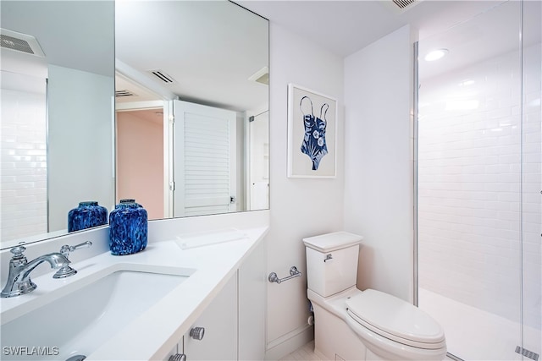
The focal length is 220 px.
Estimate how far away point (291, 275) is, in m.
1.485
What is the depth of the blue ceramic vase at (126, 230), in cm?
90.5
